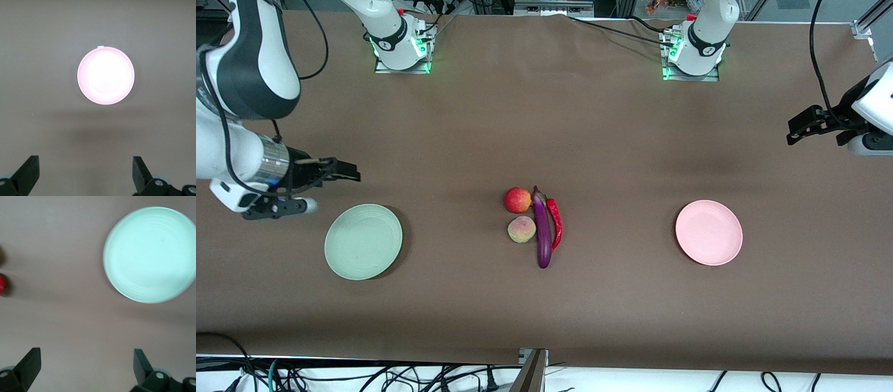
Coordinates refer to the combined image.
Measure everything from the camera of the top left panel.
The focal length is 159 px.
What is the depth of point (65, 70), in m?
0.574
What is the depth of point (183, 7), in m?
0.532
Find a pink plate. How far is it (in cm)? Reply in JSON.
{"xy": [105, 75], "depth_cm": 56.8}
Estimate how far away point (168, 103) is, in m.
0.579
